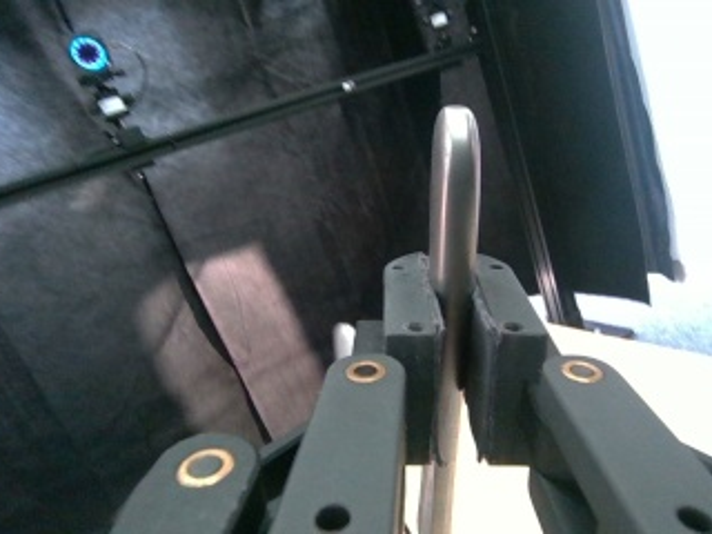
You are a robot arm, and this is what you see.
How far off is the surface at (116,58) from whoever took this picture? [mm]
1113 mm
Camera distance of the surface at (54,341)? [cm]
108.8 cm
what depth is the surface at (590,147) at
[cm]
130.5 cm
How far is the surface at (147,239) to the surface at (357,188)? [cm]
54.4 cm
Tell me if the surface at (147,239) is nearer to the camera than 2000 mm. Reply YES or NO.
YES
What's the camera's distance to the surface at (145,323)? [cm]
117.6 cm
